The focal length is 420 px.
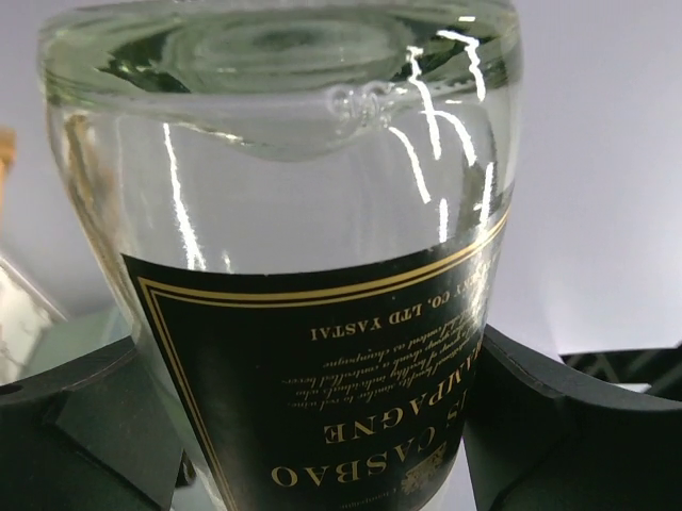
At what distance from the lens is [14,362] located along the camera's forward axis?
0.53m

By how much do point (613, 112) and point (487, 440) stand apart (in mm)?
535

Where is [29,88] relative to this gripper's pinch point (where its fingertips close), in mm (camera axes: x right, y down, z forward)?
(-297, -184, 249)

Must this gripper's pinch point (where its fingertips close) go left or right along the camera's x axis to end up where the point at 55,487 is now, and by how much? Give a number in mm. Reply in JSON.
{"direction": "left", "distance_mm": 43}

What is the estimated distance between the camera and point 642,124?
510 mm

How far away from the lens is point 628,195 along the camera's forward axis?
60.2cm

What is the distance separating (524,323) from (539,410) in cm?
86.0

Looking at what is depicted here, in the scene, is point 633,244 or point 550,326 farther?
point 550,326

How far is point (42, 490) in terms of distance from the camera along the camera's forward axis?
0.07 m

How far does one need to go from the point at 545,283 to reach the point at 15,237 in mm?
824

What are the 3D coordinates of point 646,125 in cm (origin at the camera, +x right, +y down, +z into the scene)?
(37.4, -16.8, 51.2)

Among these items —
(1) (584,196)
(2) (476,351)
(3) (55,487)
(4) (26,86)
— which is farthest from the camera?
(1) (584,196)

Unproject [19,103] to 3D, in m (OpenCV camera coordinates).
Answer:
(-0.320, -0.155, 0.407)

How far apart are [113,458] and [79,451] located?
1.3 cm

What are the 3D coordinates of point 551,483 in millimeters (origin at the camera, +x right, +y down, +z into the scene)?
(36, 39, 72)

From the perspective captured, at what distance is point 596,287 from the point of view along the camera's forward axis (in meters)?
0.78

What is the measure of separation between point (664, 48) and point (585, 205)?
0.748 feet

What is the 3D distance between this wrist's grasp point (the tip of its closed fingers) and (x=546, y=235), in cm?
60.8

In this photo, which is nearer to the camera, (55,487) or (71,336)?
(55,487)

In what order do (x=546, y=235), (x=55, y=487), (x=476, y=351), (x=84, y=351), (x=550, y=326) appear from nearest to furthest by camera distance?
(x=55, y=487)
(x=476, y=351)
(x=84, y=351)
(x=546, y=235)
(x=550, y=326)

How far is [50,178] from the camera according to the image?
18.59 inches

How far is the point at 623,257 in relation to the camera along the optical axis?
0.71 metres

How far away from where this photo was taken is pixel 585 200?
1.992 ft

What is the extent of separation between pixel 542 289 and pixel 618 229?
167mm

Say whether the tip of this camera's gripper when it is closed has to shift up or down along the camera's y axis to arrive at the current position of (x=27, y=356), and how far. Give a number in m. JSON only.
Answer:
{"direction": "down", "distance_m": 0.109}

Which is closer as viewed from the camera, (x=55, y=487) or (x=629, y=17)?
(x=55, y=487)

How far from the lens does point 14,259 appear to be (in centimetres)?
55.0
